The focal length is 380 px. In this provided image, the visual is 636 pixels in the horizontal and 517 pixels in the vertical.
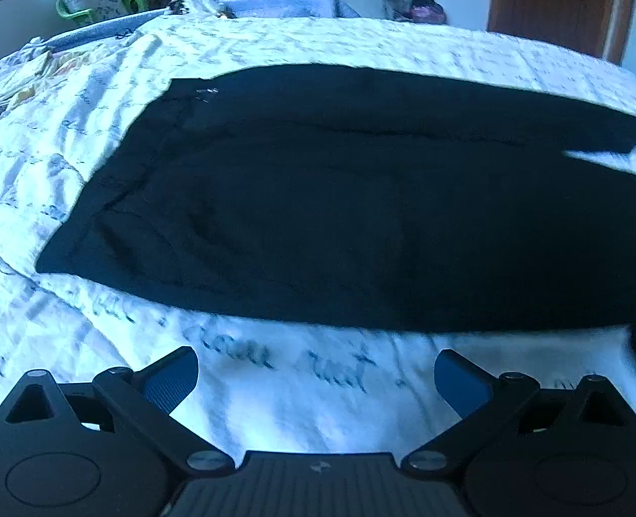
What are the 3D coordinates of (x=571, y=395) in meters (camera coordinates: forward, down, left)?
(0.080, 0.037, -0.069)

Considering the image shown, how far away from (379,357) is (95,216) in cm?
21.9

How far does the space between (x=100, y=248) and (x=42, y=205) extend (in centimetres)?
11.5

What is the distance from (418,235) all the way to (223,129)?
19.8cm

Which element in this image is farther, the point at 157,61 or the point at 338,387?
the point at 157,61

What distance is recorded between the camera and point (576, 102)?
0.351m

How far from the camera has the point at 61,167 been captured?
0.989 feet

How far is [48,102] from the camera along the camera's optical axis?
0.436 m

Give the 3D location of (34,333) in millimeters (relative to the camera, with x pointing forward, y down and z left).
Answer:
(178, 45, 174)

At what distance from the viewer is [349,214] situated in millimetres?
229

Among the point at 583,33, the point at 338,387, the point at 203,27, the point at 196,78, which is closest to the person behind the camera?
the point at 338,387

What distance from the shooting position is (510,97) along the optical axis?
1.066 ft

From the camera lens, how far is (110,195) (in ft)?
0.849

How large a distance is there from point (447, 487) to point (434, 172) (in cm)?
23.6

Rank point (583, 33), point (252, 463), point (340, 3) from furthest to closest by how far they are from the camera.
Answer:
point (583, 33) > point (340, 3) > point (252, 463)

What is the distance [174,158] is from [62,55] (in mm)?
1012

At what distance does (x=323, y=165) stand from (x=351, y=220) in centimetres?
6.0

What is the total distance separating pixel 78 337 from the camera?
0.179 meters

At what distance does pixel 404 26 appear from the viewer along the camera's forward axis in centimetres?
64.0

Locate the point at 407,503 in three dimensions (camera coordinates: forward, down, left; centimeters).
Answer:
(5.0, 4.0, -1.4)

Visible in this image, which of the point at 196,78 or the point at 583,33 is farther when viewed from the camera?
the point at 583,33

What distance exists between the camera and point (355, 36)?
0.572 metres

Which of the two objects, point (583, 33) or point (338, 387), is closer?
point (338, 387)
